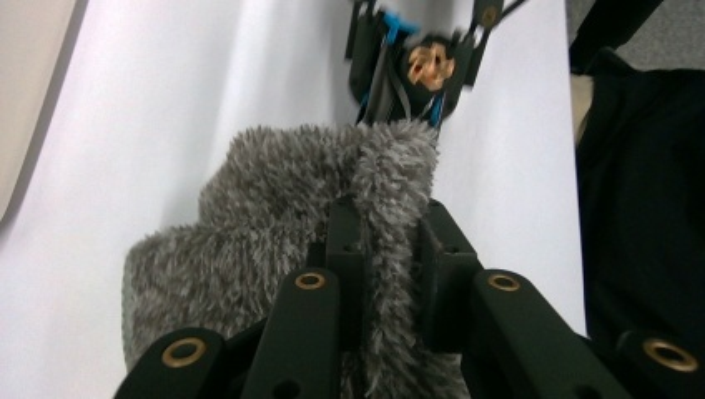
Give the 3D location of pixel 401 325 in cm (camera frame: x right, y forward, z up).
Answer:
(1.2, 8.5, -3.0)

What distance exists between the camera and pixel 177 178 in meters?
0.19

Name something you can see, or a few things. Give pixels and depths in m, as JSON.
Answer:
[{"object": "grey fuzzy cloth", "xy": [275, 216], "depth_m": 0.124}]

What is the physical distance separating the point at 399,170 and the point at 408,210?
1.1 cm

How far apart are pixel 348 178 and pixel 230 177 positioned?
5.0 cm

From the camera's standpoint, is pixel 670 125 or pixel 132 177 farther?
pixel 670 125

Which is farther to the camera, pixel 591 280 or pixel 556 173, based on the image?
pixel 591 280

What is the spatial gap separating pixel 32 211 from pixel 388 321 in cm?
19.8

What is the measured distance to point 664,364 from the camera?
0.172 feet

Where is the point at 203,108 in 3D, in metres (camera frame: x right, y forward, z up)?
(-0.082, 0.197, 0.050)

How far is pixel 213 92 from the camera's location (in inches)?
7.84

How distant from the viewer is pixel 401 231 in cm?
9.0

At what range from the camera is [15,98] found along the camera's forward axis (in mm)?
171

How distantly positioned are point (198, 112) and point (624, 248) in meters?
0.29

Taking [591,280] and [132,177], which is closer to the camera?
[132,177]

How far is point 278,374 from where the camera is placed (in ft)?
0.16

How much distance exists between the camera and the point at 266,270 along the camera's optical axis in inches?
4.35

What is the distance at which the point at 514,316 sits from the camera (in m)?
0.06
